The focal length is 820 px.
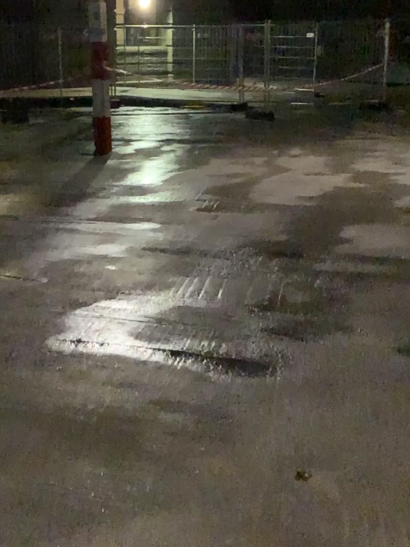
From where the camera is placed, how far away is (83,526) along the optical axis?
237 centimetres

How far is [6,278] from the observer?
4881mm

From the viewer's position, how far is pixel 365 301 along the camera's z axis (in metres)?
4.56

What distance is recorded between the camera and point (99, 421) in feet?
9.98

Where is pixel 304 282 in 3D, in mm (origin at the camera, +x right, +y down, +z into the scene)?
(583, 53, 4900)

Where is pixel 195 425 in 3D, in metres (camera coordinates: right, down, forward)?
(-0.03, 0.55, 3.03)

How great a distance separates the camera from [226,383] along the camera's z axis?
11.2 ft

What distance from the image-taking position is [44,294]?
4.61 metres

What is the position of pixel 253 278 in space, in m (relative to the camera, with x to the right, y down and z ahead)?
(0.29, 0.03, 4.97)

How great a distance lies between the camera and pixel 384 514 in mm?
2457

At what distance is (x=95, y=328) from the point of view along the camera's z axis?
4061 mm

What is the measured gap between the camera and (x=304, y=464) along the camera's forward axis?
2753mm
